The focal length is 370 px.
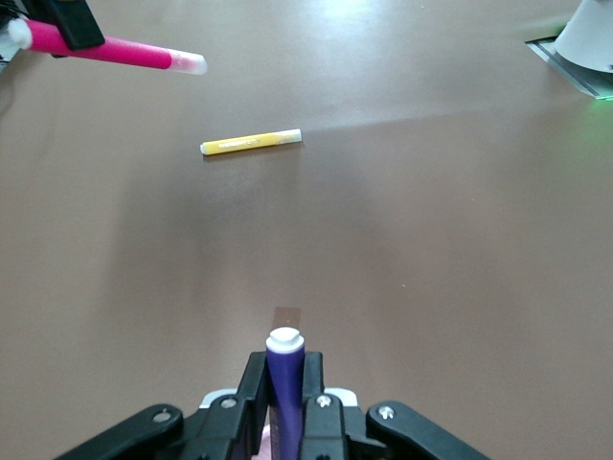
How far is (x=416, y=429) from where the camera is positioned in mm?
102

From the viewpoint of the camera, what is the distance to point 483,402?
283 millimetres

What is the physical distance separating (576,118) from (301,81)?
1.309 feet

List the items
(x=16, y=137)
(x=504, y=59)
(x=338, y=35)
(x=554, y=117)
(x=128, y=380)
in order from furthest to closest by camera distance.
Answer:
(x=338, y=35) > (x=504, y=59) > (x=16, y=137) > (x=554, y=117) > (x=128, y=380)

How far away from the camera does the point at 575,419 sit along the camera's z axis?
10.71 inches

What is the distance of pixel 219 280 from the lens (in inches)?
14.46

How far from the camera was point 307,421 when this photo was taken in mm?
108

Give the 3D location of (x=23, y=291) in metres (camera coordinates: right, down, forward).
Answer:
(-0.288, 0.058, 0.370)

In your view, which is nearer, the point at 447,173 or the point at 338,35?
the point at 447,173

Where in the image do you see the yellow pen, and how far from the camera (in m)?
(252, 143), 0.493 m

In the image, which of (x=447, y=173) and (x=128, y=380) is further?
(x=447, y=173)

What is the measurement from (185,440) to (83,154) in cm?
51.7

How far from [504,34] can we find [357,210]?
1.705ft

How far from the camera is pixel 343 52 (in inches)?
25.94

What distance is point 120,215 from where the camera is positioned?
43.3cm

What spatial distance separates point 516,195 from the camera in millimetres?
415

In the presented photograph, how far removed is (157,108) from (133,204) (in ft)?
0.686

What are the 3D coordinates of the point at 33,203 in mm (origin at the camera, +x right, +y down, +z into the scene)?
(-339, -37, 451)
